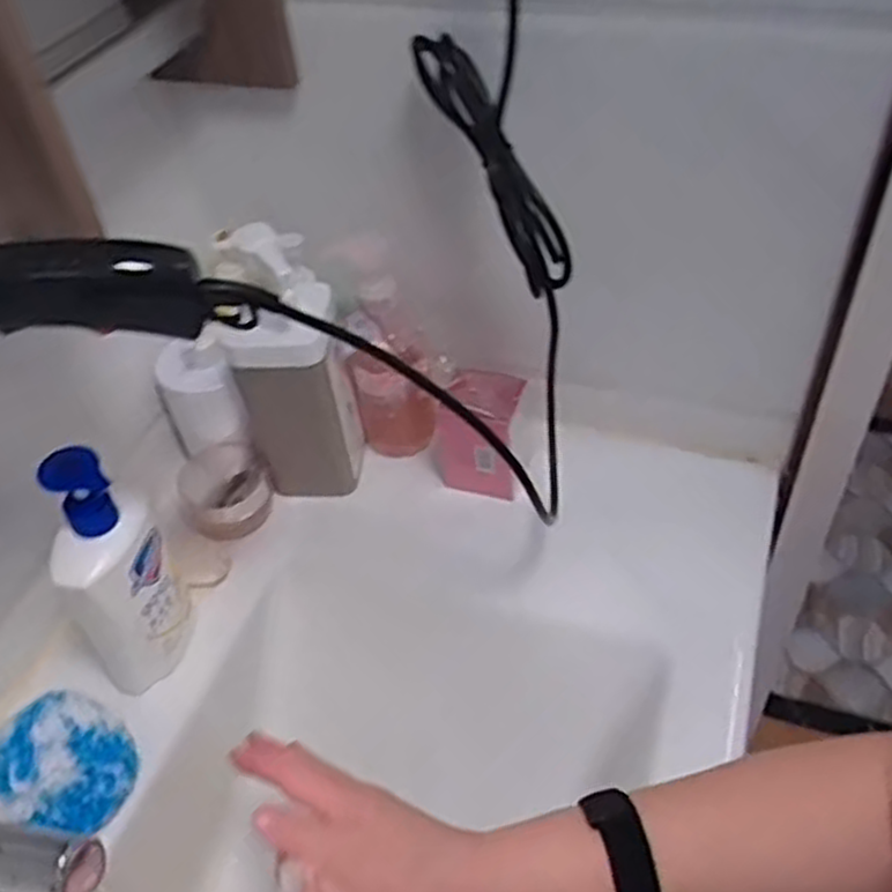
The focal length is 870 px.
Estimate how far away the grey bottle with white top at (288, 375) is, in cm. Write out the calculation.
Opposite edges: (266, 312), (333, 496)
Actual size ≈ 16.1 cm
Size in pixels = √((333 − 266)² + (496 − 312)²) = 196 px
Distance from the camera = focal length × actual size ÷ size in pixels = 870 × 16.1 ÷ 196 = 71.5 cm
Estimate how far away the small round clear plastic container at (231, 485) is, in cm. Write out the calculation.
Opposite edges: (224, 444), (224, 540)
Actual size ≈ 8.3 cm
Size in pixels = 540 − 444 = 96 px
Distance from the camera = focal length × actual size ÷ size in pixels = 870 × 8.3 ÷ 96 = 75.2 cm
